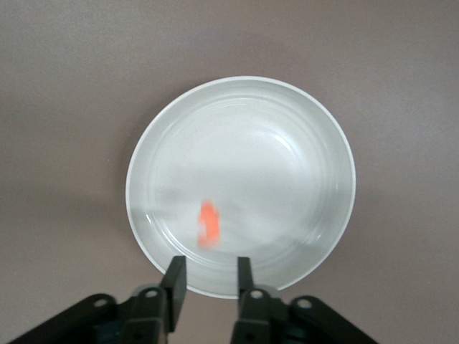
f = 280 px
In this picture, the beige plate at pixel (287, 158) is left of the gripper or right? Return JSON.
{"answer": "right"}
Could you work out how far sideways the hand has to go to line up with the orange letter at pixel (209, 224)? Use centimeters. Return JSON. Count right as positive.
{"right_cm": -0.9}
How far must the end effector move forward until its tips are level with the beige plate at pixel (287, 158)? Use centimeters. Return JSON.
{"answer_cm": 9.8}
